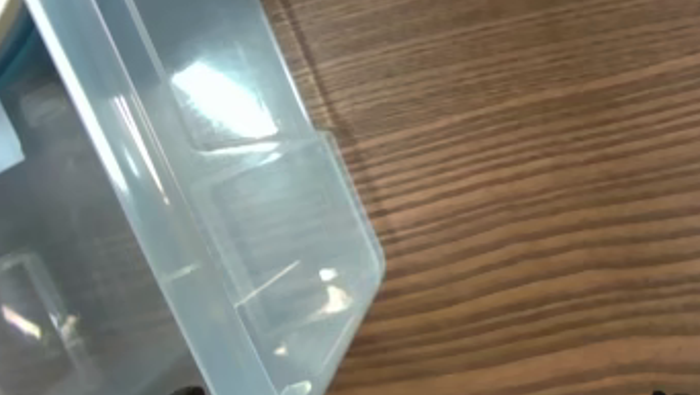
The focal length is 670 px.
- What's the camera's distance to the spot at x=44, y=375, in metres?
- 0.365m
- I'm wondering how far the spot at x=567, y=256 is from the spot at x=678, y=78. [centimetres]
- 7.9cm
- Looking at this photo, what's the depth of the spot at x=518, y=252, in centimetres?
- 25.8cm
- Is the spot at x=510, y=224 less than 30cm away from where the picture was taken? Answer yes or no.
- Yes
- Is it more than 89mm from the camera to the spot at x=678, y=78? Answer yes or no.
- Yes
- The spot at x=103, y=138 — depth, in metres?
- 0.144m
